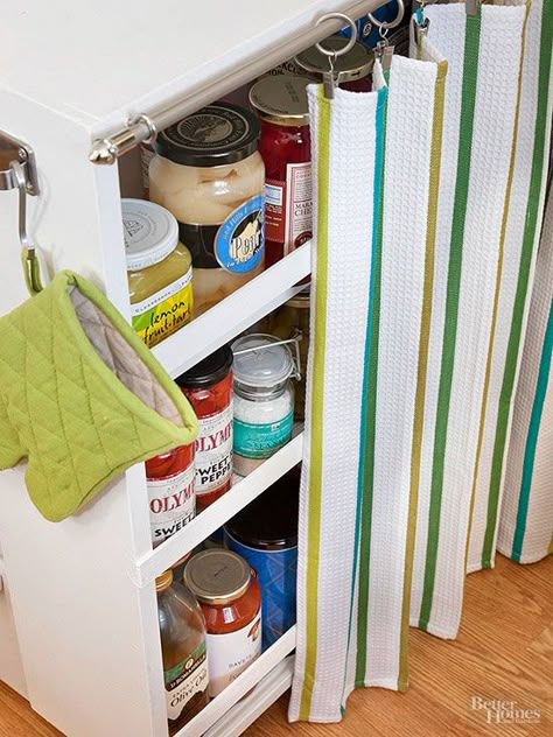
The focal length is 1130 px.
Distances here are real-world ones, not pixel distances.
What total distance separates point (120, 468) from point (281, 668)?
626mm

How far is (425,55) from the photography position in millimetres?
1065

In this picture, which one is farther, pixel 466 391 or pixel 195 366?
pixel 466 391

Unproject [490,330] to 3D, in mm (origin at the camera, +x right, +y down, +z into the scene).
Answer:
(255, -45, 1342)

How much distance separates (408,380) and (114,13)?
52 centimetres

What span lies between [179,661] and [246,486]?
230 mm

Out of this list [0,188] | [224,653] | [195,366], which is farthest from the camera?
[224,653]

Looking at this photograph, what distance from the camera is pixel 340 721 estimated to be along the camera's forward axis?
1.51 metres

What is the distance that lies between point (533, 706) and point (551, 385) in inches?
17.2

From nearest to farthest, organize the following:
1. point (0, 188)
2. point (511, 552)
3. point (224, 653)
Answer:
point (0, 188), point (224, 653), point (511, 552)

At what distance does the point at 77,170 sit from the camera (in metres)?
0.85

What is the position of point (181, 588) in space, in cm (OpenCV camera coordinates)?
(-11, 25, 130)

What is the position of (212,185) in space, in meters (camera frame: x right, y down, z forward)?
(-0.06, -0.17, 1.03)

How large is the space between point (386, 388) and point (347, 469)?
10 centimetres

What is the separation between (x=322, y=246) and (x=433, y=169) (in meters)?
0.14

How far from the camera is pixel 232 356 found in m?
1.16

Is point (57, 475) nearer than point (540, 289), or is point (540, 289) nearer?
point (57, 475)

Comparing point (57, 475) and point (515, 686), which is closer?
point (57, 475)

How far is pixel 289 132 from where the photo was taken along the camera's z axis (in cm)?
109

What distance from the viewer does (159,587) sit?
1.19 m

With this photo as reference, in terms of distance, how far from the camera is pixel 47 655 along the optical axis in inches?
53.0

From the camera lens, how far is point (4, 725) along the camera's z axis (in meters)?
1.50

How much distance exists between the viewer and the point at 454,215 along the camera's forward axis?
123cm
